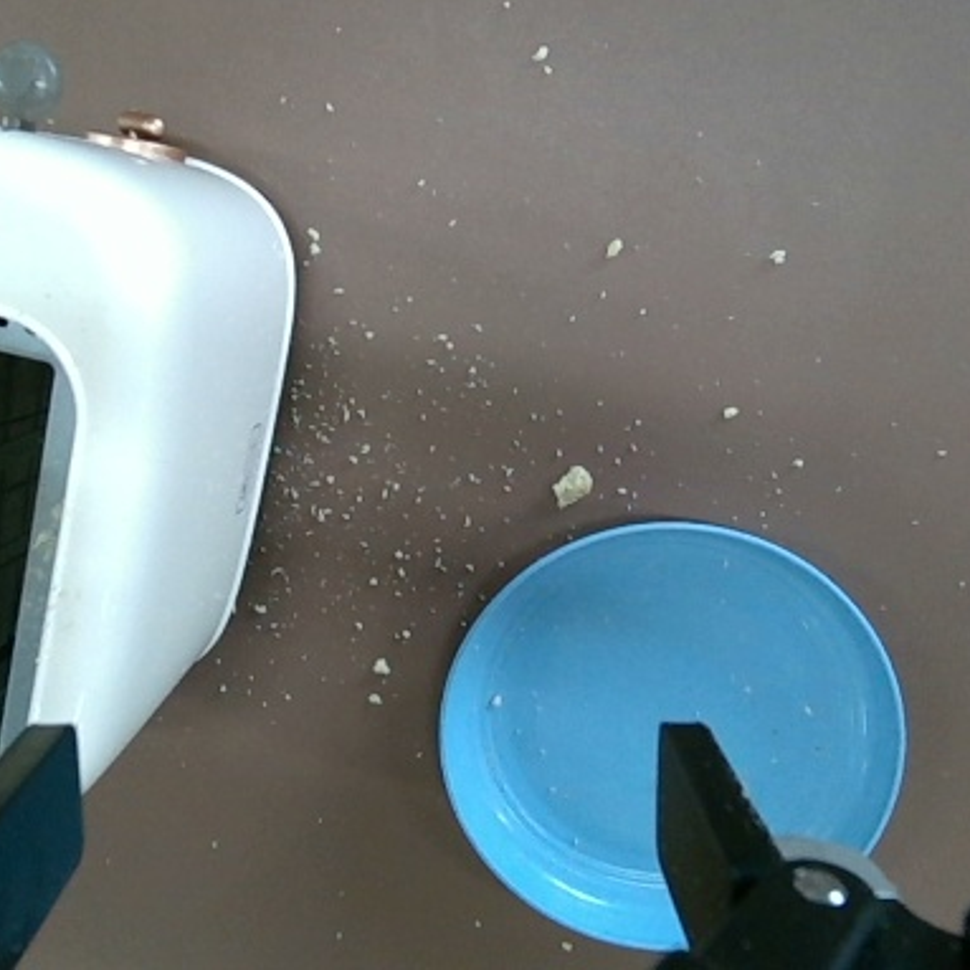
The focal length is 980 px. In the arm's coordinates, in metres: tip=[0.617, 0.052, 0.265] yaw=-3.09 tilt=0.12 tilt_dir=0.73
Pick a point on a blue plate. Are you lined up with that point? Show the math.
Blue plate: at (642, 626)
Going straight down, the gripper lands at: (468, 414)
Offset right in the image: about 0.075 m
Offset up in the image: about -0.094 m
Image right, in the arm's axes = (cos(yaw), sin(yaw)) = (cos(-3.09), sin(-3.09)) = (-0.999, -0.052)
Image up, in the arm's axes = (-sin(yaw), cos(yaw)) = (0.052, -0.999)
Move = offset right * image right + offset up * image up = 0.075 * (-0.999, -0.052) + (-0.094) * (0.052, -0.999) = (-0.080, 0.090) m
New position = tip + move = (0.617, 0.052) + (-0.080, 0.090) = (0.537, 0.142) m
Length of the move = sqrt((-0.080)^2 + 0.090^2) = 0.120 m
Lined up (within 0.02 m)? 0.120 >= 0.02, so no
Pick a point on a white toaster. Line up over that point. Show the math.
White toaster: at (89, 297)
Going straight down, the gripper lands at: (468, 414)
Offset right in the image: about -0.095 m
Offset up in the image: about 0.067 m
Image right, in the arm's axes = (cos(yaw), sin(yaw)) = (cos(-3.09), sin(-3.09)) = (-0.999, -0.052)
Image up, in the arm's axes = (-sin(yaw), cos(yaw)) = (0.052, -0.999)
Move = offset right * image right + offset up * image up = -0.095 * (-0.999, -0.052) + 0.067 * (0.052, -0.999) = (0.098, -0.062) m
New position = tip + move = (0.617, 0.052) + (0.098, -0.062) = (0.715, -0.010) m
Length of the move = sqrt(0.098^2 + (-0.062)^2) = 0.116 m
Lined up to begin with (within 0.02 m)? 0.116 >= 0.02, so no
